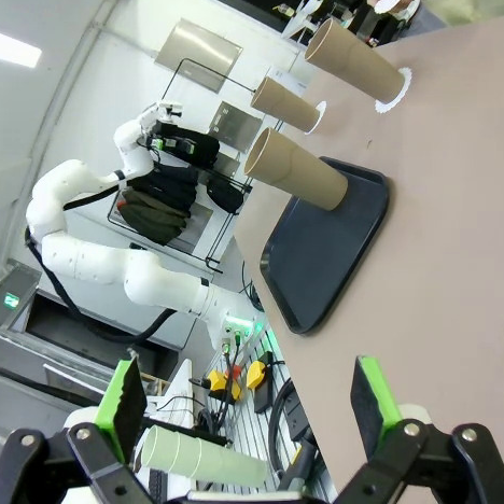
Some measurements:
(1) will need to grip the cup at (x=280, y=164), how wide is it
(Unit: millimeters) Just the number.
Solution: 70
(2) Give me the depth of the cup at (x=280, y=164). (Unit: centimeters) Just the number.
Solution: 57.1
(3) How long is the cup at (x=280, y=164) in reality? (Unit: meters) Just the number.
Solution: 0.171
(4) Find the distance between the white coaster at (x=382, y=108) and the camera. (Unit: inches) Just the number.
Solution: 23.9
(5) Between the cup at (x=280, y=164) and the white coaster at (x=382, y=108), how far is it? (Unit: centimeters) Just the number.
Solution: 22.3
